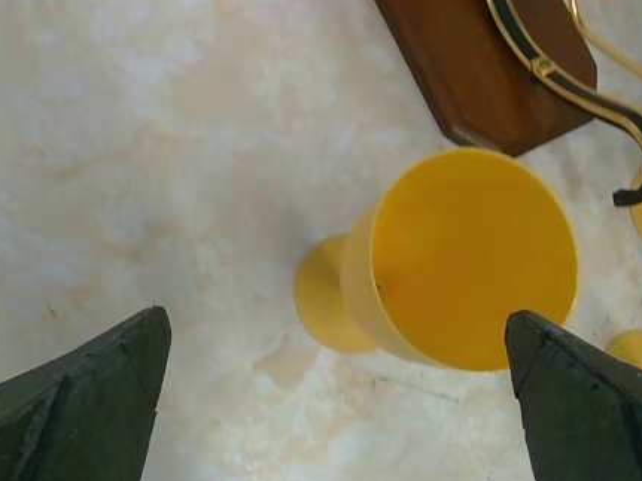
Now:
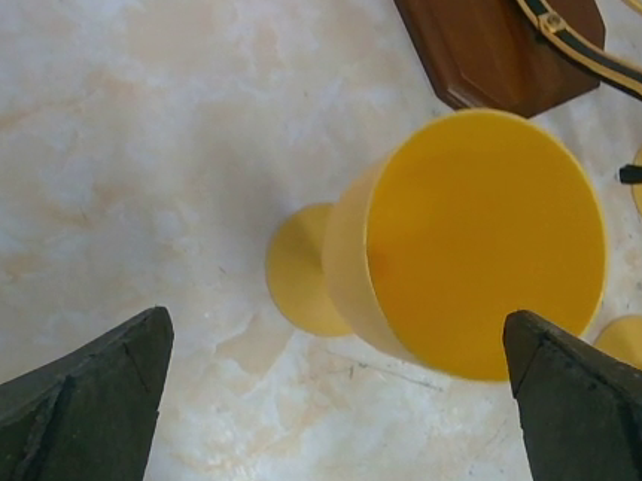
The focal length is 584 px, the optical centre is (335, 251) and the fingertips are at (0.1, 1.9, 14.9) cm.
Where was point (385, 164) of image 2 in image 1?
[384, 196]
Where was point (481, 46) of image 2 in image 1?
[481, 90]
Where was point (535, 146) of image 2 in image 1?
[513, 177]
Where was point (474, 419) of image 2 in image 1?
[490, 428]
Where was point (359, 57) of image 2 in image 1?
[372, 104]
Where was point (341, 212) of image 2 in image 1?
[352, 239]
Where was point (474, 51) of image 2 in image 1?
[475, 94]
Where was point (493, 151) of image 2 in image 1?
[480, 183]
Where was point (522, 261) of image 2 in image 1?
[512, 275]
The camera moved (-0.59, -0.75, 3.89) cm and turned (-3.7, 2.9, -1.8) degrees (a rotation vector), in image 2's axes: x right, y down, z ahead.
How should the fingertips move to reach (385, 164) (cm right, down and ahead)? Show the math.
Same point in image 1: (384, 196)
Lens distortion: small
Without the rotation = (384, 196) rotated by (3.7, -2.9, 1.8) degrees = (357, 159)
Parallax in x = 357 - 385 = -28 px
Pixels from centre = 357 - 335 = 22 px
Depth = (focal length * move right - pixels from centre * move ahead) / parallax = (584 * (-0.59) - 22 * 3.89) / (-28) = (-344.56 - 85.58) / (-28) = -430.14 / (-28) = 15.4 cm
Right of the camera = (x - centre x) * depth / focal length = (385 - 335) * 15.4 / 584 = 1.3 cm
Down from the camera = (y - centre y) * depth / focal length = (164 - 251) * 15.4 / 584 = -2.3 cm
From the fingertips = (right, down, depth) - fingertips = (1.3, -2.3, 15.4) - (0.1, 1.9, 14.9) = (1.2, -4.2, 0.5) cm
Would closing now pinch that exact spot? no
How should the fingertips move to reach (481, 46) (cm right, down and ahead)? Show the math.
Same point in image 1: (481, 90)
Lens distortion: small
Without the rotation = (481, 90) rotated by (3.7, -2.9, 1.8) degrees = (458, 55)
Parallax in x = 458 - 481 = -23 px
Pixels from centre = 458 - 335 = 123 px
Depth = (focal length * move right - pixels from centre * move ahead) / parallax = (584 * (-0.59) - 123 * 3.89) / (-23) = (-344.56 - 478.47) / (-23) = -823.03 / (-23) = 35.8 cm
Right of the camera = (x - centre x) * depth / focal length = (481 - 335) * 35.8 / 584 = 8.9 cm
Down from the camera = (y - centre y) * depth / focal length = (46 - 251) * 35.8 / 584 = -12.6 cm
From the fingertips = (right, down, depth) - fingertips = (8.9, -12.6, 35.8) - (0.1, 1.9, 14.9) = (8.8, -14.5, 20.9) cm
Would closing now pinch that exact spot? no
